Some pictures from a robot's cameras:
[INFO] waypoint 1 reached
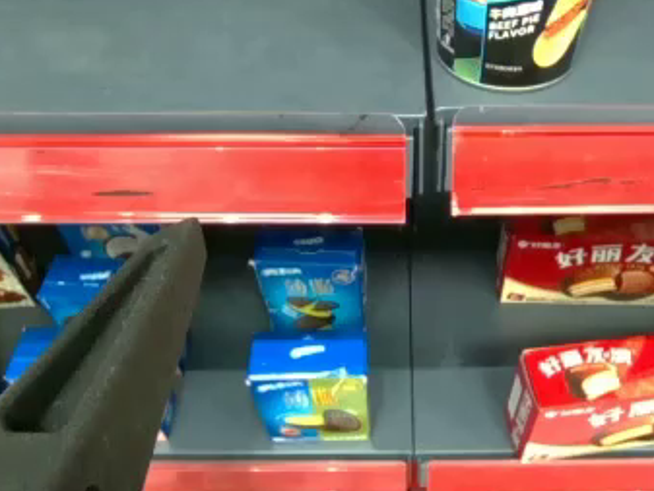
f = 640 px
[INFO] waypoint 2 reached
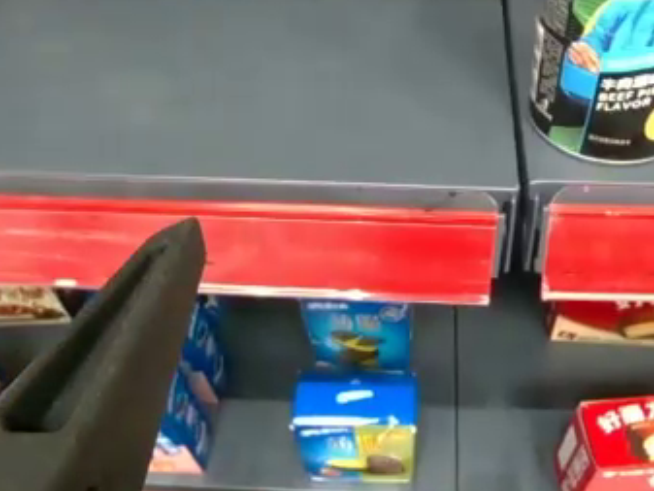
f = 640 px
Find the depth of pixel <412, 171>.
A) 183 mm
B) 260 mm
B
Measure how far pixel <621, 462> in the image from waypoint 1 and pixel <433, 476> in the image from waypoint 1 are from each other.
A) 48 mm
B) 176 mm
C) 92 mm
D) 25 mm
B
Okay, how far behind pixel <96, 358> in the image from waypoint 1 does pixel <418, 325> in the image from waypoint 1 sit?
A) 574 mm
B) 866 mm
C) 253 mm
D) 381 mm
A
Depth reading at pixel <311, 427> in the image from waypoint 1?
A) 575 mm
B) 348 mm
A
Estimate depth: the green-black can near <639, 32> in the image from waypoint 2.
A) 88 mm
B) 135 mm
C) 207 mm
C
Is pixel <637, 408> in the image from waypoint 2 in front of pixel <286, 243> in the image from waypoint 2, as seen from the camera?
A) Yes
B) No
B
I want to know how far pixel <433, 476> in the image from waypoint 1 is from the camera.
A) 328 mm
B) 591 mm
B
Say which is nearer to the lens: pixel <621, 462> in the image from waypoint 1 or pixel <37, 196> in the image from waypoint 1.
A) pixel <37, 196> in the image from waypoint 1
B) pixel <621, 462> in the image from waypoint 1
A
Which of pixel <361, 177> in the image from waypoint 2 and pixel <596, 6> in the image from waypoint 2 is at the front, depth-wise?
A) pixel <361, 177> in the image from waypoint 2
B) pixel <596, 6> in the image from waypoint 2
B
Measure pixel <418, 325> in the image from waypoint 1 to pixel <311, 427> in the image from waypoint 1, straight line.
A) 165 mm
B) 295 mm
A
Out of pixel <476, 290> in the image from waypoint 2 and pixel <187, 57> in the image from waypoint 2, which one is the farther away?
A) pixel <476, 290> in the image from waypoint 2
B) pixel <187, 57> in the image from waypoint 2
B
